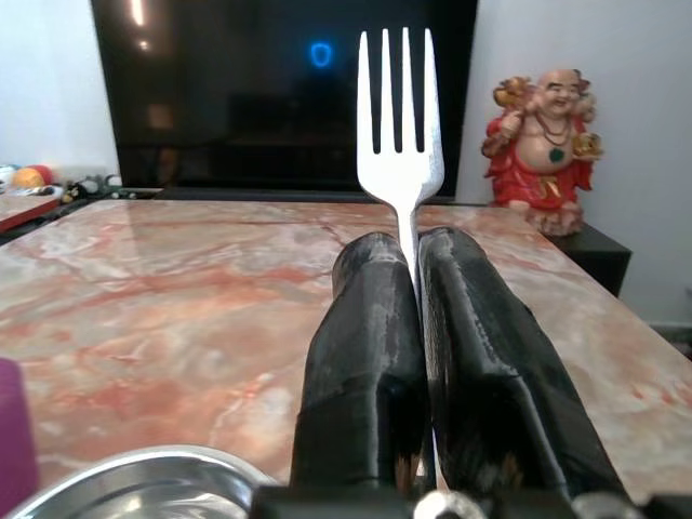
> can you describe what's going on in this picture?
a gripper with two black fingers is holding a metal fork upright over a pinkish marble-patterned table. behind it there's a large dark screen, with a colorful figurine off to one side. part of a shiny metal dish and something purple show at the near edge.
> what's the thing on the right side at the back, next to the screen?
a laughing buddha statue
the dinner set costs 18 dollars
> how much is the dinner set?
18 dollars
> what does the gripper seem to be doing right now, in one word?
holding
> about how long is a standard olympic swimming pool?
an olympic swimming pool is 50 meters long.
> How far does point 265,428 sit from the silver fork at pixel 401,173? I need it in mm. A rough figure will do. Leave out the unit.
263
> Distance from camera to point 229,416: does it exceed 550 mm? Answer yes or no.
no
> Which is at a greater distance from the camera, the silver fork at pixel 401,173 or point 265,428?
point 265,428
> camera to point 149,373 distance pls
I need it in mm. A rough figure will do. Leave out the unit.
376
